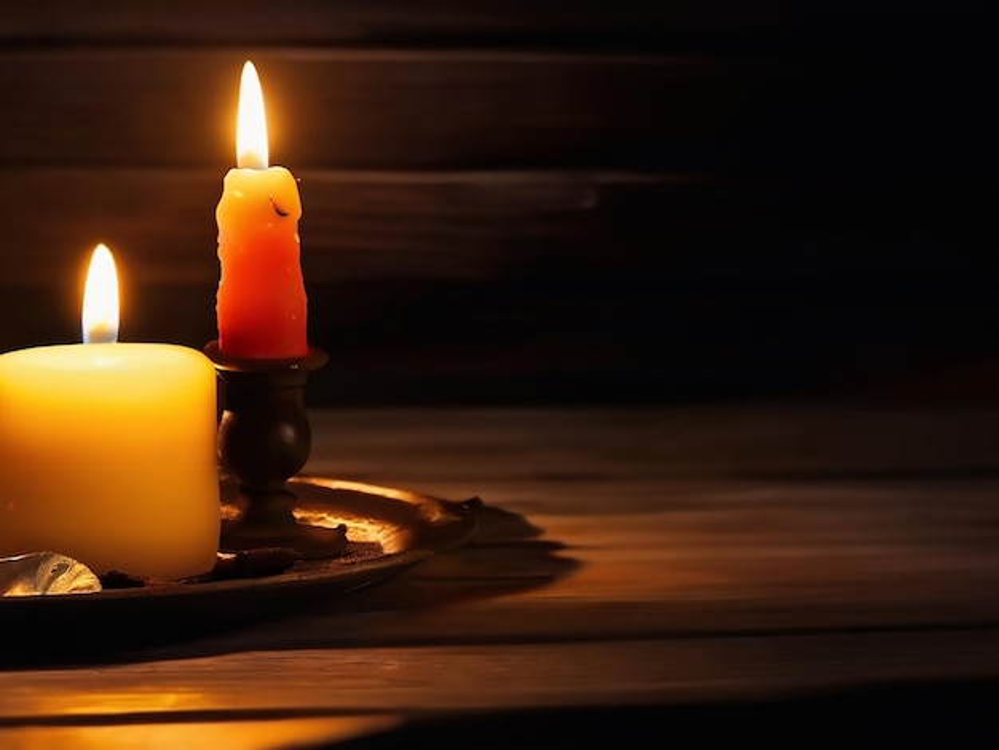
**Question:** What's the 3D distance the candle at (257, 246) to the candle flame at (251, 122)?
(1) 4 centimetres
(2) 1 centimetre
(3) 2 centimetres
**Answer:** 1

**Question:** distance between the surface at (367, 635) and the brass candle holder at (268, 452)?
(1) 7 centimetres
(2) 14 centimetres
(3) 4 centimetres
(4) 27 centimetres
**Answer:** 1

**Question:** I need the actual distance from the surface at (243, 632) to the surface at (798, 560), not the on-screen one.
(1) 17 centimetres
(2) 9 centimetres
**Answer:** 1

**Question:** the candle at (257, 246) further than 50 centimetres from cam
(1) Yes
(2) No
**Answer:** 1

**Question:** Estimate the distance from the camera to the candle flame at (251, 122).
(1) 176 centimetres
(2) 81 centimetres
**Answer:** 2

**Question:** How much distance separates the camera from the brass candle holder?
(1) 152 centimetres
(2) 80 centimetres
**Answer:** 2

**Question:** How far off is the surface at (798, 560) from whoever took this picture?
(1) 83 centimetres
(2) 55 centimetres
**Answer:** 1

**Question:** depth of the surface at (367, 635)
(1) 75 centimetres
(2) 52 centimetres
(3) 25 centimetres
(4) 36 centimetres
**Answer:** 1

